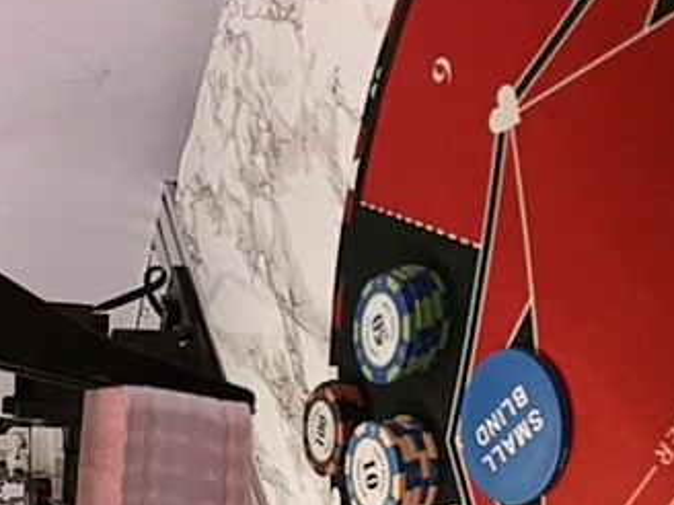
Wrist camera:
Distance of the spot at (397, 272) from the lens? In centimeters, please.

Maybe 25.7 cm.

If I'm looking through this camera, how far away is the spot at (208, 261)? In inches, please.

It's roughly 20.9 in from the lens.

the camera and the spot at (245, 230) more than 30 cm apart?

Yes

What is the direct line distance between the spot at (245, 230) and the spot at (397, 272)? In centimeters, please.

Roughly 21.5 cm in a straight line.

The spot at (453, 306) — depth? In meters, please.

0.248 m from the camera.

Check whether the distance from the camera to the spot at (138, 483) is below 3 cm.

No

